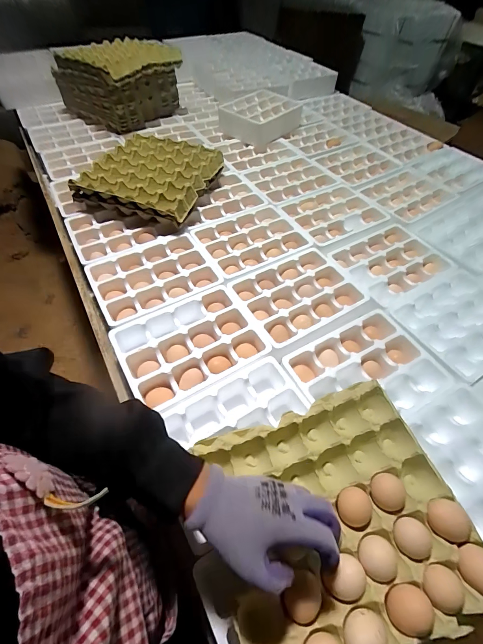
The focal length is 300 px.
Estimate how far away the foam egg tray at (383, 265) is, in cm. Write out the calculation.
Edges: (332, 255), (448, 267)
Real size ≈ 26.6 cm
Size in pixels = √((448 - 332)² + (267 - 255)²) = 117 px
Depth = focal length · real size / size in pixels = 300 · 26.6 / 117 = 68.2 cm
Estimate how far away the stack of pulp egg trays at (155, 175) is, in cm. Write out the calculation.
Edges: (69, 187), (223, 157)
Real size ≈ 40.9 cm
Size in pixels = √((223 - 69)² + (187 - 157)²) = 157 px
Depth = focal length · real size / size in pixels = 300 · 40.9 / 157 = 78.2 cm
